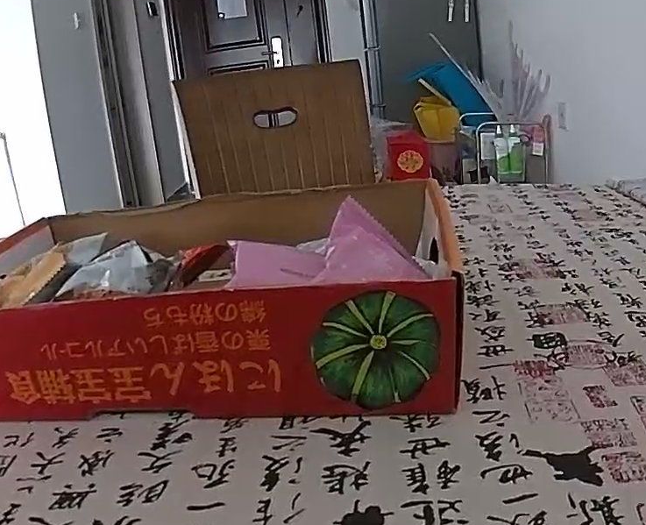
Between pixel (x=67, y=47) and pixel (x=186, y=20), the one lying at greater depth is pixel (x=186, y=20).
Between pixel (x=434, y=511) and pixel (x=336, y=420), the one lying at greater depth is pixel (x=336, y=420).
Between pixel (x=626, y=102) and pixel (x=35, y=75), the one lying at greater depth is pixel (x=35, y=75).
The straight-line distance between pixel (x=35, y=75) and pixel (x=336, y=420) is 9 feet.
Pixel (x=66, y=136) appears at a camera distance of 10 feet.
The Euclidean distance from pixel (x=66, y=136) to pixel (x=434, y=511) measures 10 feet.
